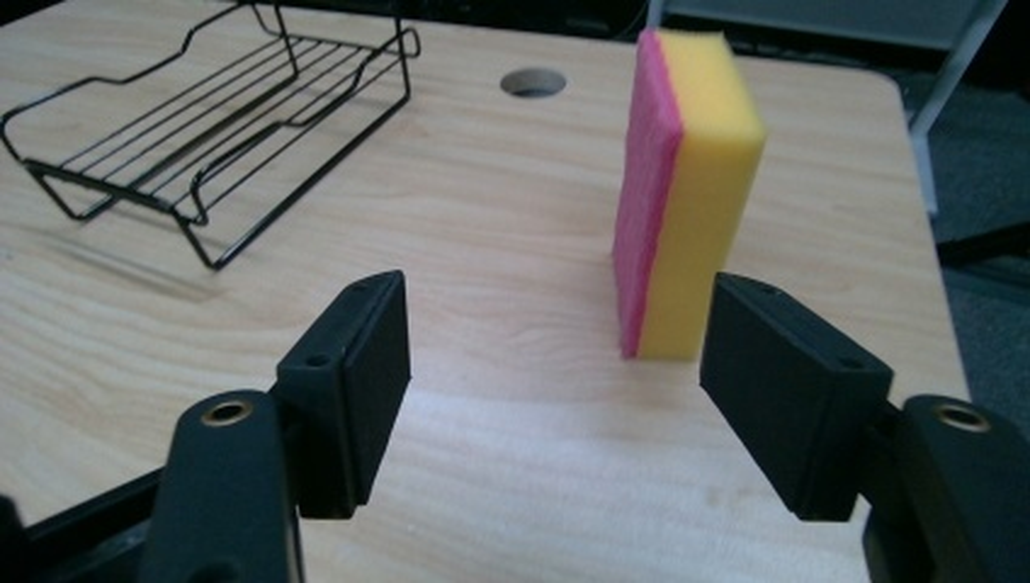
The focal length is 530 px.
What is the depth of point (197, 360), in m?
0.236
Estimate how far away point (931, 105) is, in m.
1.339
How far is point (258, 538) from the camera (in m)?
0.047
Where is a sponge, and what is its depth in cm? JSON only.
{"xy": [695, 137], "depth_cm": 14.5}
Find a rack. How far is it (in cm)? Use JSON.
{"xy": [180, 161], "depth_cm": 34.7}
